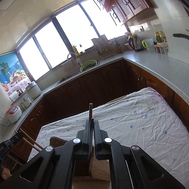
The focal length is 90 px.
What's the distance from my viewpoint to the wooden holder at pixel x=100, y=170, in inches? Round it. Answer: 6
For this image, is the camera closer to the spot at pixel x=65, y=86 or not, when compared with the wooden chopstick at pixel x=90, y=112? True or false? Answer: False.
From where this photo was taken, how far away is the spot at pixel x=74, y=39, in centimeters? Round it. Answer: 164
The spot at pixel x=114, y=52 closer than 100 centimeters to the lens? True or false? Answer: False.
